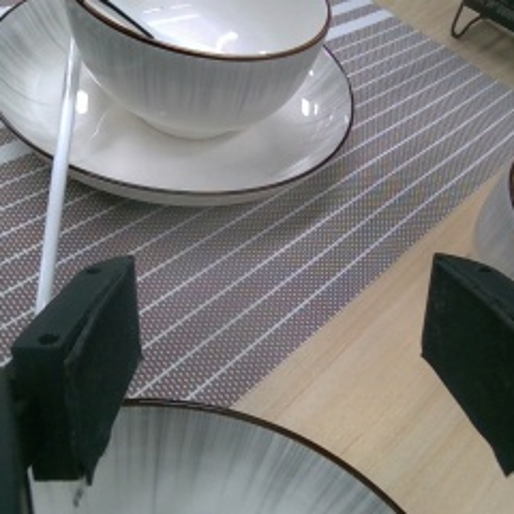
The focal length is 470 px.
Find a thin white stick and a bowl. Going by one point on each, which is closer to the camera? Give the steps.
Thin white stick: pixel (50, 251), depth: about 14.5 cm
Bowl: pixel (204, 69), depth: about 17.0 cm
Compare the depths: 14.5 < 17.0
Answer: thin white stick
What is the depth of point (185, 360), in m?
0.18
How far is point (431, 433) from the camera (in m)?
0.18
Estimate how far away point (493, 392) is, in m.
0.08
